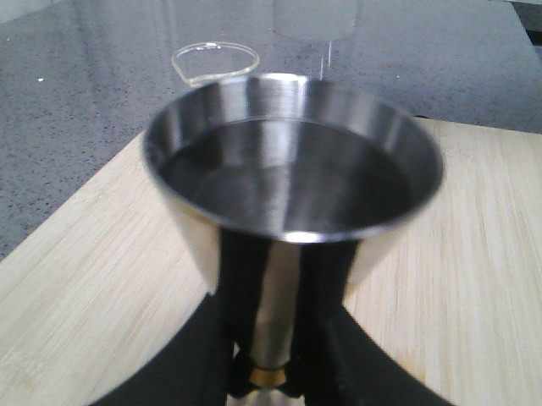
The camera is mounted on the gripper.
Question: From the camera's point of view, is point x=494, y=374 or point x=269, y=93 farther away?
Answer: point x=494, y=374

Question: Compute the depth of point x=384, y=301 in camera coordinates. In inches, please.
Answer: 7

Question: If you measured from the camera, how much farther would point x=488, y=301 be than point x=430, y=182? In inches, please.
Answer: 4

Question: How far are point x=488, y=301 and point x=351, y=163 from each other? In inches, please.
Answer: 5

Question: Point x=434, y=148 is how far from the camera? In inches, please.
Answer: 3

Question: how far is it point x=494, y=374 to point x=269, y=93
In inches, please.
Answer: 5

